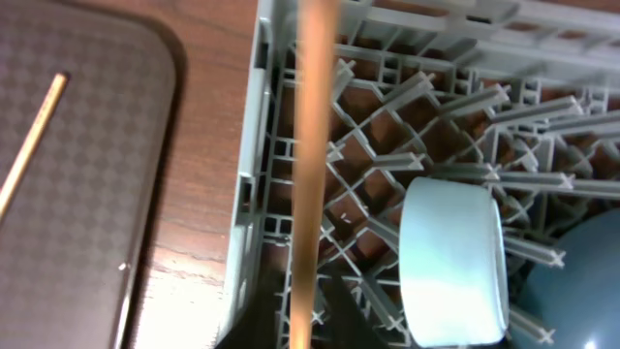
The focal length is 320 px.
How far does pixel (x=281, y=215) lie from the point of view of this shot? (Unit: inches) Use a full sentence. Along the camera's viewing axis, pixel (x=281, y=215) is 10.9 inches out.
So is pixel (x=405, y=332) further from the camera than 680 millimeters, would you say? no
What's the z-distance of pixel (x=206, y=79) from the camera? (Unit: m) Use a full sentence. In camera coordinates, pixel (x=206, y=79) has a depth of 0.284 meters.
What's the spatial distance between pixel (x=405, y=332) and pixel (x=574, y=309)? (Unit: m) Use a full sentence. The estimated distance from pixel (x=574, y=309) to pixel (x=405, y=332) is 0.126 meters.
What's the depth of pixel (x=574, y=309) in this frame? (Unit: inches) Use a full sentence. Along the camera's viewing axis, pixel (x=574, y=309) is 8.8 inches out.
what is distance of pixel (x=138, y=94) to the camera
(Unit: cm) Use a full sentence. In this image, the depth of pixel (x=138, y=94) is roughly 27.9 centimeters.
